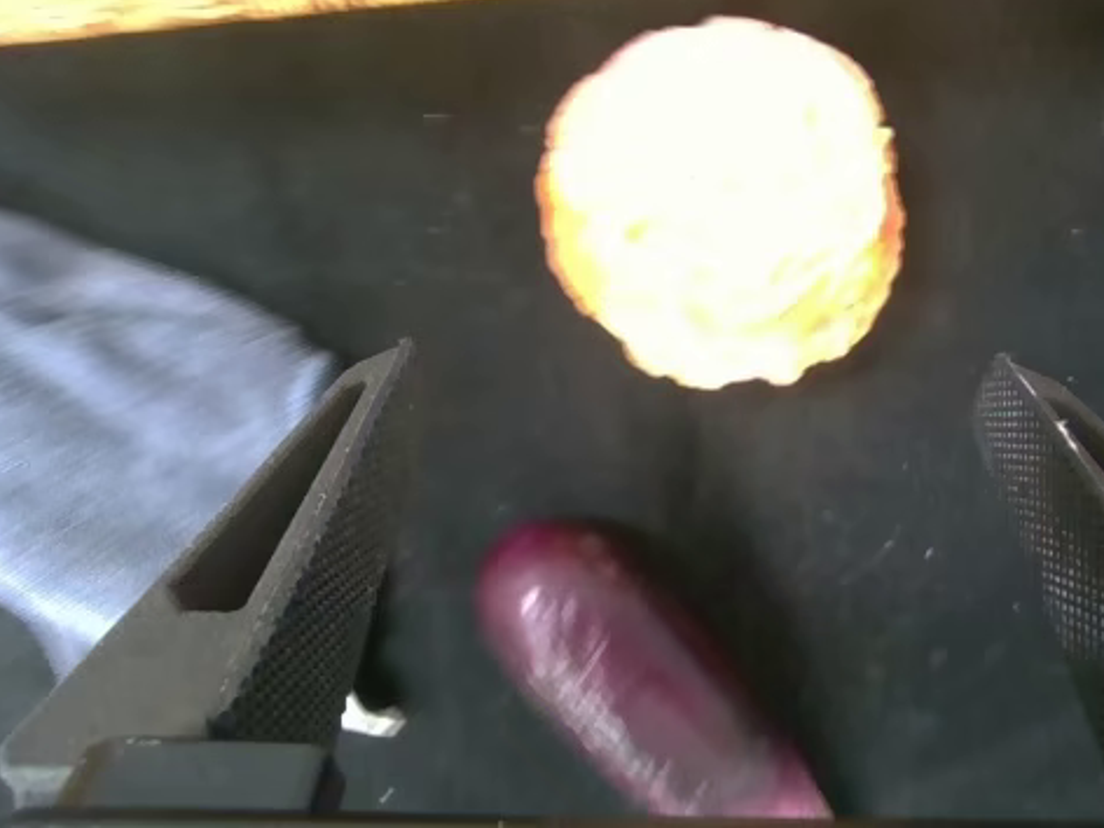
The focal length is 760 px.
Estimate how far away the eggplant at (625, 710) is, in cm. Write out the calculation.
True size ≈ 4.0 cm
Edge pixels: (583, 749), (703, 641)
Size in pixels = √((703 − 583)² + (749 − 641)²) = 161 px
Distance from the camera = focal length × true size ÷ size in pixels = 760 × 4.0 ÷ 161 = 18.9 cm
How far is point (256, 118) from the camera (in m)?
0.188
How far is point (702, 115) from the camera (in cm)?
13.6
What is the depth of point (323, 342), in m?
0.201
